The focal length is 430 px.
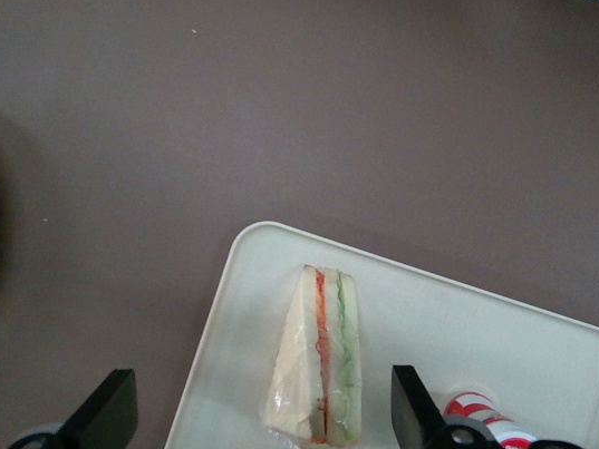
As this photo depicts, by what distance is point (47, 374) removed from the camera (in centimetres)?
38.8

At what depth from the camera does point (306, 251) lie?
39.3 centimetres

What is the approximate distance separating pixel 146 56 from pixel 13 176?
16.3cm

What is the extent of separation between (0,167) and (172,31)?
20.0 centimetres

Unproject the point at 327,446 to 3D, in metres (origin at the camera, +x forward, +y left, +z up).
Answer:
(0.306, -0.019, -0.156)

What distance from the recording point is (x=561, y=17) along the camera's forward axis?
40.7cm

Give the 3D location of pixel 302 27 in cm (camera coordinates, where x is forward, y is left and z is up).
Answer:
(39.8, -0.3, 18.4)

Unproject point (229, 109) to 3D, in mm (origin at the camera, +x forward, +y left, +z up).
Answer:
(395, 65, 106)

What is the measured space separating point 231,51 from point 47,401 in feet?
1.181

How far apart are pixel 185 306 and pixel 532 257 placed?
0.324 meters

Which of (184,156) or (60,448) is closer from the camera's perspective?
(60,448)

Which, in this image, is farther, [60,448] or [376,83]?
[376,83]

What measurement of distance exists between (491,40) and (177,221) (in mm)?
338

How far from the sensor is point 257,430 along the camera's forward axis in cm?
39.1

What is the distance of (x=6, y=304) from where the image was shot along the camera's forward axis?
15.21 inches

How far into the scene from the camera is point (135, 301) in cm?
39.1

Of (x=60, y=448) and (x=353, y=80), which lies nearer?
(x=60, y=448)

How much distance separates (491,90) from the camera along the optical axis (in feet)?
1.327

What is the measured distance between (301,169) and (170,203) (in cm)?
12.4

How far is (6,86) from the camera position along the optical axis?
1.268 feet

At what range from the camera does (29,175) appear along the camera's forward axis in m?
0.387
